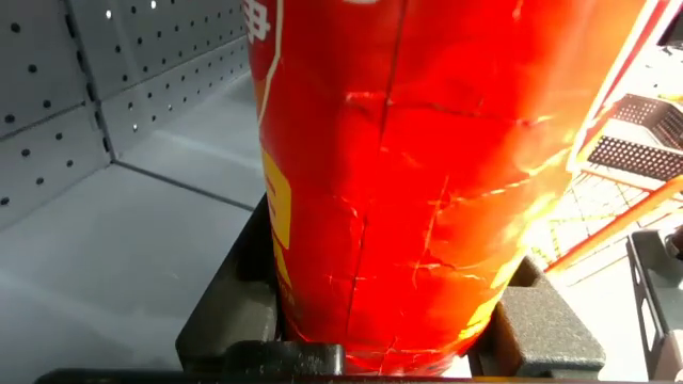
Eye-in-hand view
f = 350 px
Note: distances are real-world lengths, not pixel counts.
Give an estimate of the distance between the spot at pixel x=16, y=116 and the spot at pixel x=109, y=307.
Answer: 13.3 cm.
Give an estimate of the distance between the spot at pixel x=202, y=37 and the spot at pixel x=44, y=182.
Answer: 21.0 cm.
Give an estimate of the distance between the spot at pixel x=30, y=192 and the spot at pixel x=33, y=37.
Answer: 10.0 cm.
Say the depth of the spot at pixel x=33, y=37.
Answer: 21.5 cm.
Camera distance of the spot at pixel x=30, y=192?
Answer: 24.0 cm.
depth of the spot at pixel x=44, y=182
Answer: 24.7 cm.
